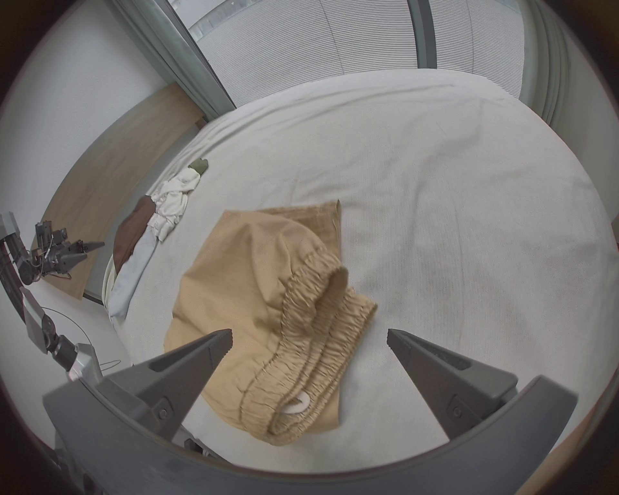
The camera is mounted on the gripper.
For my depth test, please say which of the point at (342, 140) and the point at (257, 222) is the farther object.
the point at (342, 140)
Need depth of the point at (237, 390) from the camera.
9.8 centimeters
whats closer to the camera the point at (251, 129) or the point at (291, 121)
the point at (291, 121)
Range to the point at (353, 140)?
27.6 centimeters
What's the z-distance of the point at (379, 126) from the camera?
27.8 centimeters
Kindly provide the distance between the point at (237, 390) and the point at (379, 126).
44.8 centimeters
